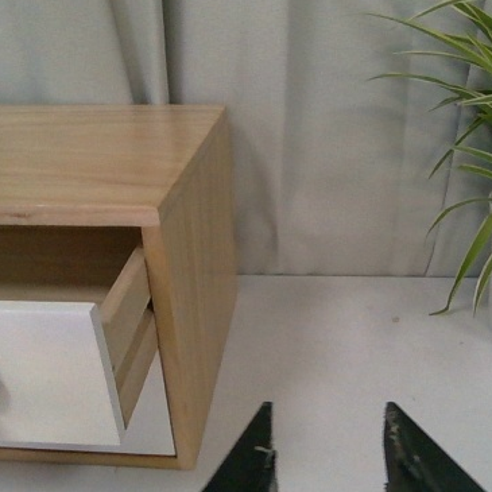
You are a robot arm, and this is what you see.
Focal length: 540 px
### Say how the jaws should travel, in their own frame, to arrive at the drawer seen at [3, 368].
5.1 inches left, 3.1 inches down and 4.5 inches forward

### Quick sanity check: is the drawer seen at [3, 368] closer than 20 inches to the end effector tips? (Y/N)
Y

